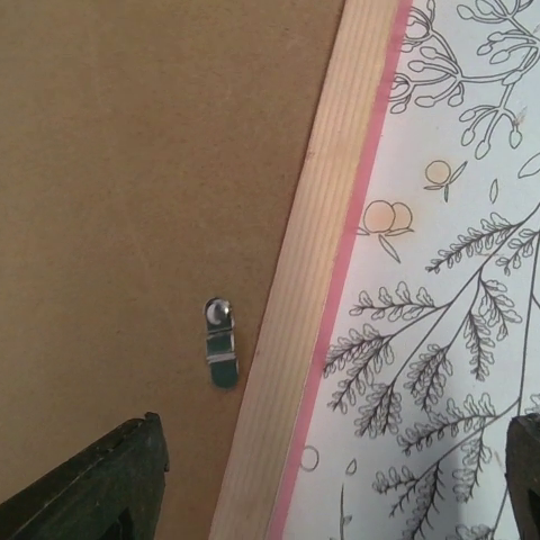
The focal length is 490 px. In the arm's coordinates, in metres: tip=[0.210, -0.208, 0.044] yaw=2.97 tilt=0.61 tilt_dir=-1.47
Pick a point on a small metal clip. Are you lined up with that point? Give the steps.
Small metal clip: pixel (222, 357)
Where the gripper would land if it went straight down: (360, 416)
Offset right in the image ~ -0.034 m
Offset up in the image ~ 0.016 m
Image right, in the arm's axes = (cos(yaw), sin(yaw)) = (cos(2.97), sin(2.97)) = (-0.985, 0.171)
Image up, in the arm's axes = (-sin(yaw), cos(yaw)) = (-0.171, -0.985)
Move = offset right * image right + offset up * image up = -0.034 * (-0.985, 0.171) + 0.016 * (-0.171, -0.985) = (0.031, -0.022) m
Target = tip + move = (0.210, -0.208) + (0.031, -0.022) = (0.241, -0.230) m
Length of the move = sqrt(0.031**2 + (-0.022)**2) = 0.038 m
Lined up (within 0.02 m)? 0.038 >= 0.02, so no
